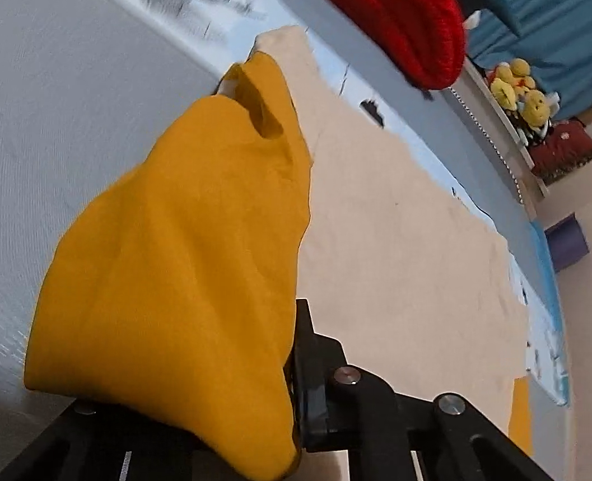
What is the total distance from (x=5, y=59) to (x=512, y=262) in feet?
3.256

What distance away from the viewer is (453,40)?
0.662m

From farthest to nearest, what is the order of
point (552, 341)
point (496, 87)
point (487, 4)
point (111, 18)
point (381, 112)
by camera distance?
point (496, 87), point (552, 341), point (487, 4), point (381, 112), point (111, 18)

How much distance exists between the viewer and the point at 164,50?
26.6cm

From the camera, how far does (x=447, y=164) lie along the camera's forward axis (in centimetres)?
67.7

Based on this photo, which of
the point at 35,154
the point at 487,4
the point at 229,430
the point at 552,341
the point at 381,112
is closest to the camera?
the point at 229,430

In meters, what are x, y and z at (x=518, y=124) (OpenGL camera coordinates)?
(1.057, 0.516, -1.301)

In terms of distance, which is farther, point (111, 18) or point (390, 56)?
point (390, 56)

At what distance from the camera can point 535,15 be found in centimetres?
130.0

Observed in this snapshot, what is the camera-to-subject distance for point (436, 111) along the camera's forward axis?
83.7cm

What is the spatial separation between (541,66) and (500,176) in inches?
44.61

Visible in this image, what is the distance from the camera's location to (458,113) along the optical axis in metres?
1.077

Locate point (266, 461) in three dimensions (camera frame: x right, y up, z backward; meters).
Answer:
(-0.006, -0.053, -0.070)

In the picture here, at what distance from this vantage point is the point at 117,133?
205mm

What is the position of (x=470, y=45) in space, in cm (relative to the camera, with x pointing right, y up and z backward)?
(103.5, 109.6, -157.3)

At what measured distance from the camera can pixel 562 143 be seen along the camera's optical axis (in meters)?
1.222

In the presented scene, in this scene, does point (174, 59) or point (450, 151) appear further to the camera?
point (450, 151)

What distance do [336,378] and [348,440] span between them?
18mm

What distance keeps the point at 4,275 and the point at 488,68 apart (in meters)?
2.195

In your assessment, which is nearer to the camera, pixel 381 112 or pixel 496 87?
pixel 381 112

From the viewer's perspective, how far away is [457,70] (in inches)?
28.87

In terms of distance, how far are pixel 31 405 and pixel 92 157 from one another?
0.499 feet

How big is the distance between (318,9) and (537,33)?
5.744 feet
